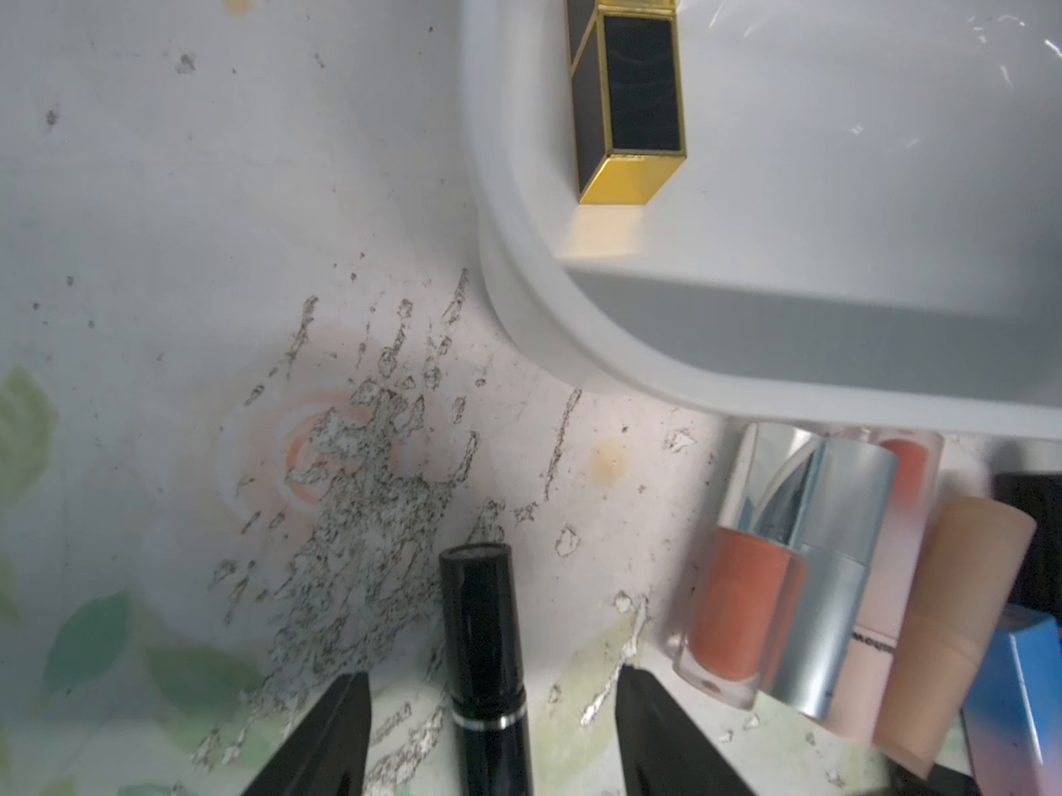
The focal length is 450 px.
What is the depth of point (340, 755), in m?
0.075
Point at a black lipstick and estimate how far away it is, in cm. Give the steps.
Position in the image: (480, 619)
Edges: (448, 674), (522, 667)
Size in the image = √((522 - 448)² + (674 - 667)²) = 74 px
Physical size ≈ 1.9 cm
Distance from the camera = focal length · physical size / size in the image = 450 · 1.9 / 74 = 11.6 cm
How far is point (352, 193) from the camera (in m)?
0.130
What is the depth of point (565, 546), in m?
0.136
